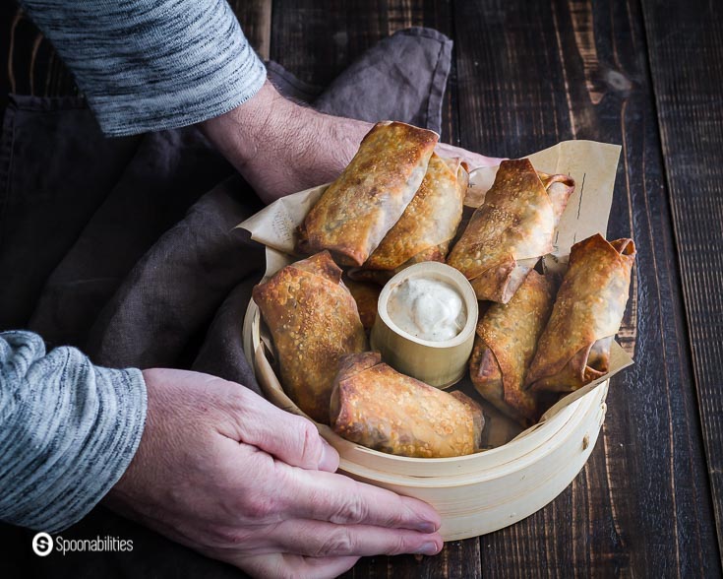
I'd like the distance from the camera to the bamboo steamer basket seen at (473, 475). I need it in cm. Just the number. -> 69.5
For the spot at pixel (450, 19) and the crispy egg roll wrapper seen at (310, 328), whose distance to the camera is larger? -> spot at pixel (450, 19)
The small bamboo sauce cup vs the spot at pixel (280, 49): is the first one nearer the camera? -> yes
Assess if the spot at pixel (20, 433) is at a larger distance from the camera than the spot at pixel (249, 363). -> no
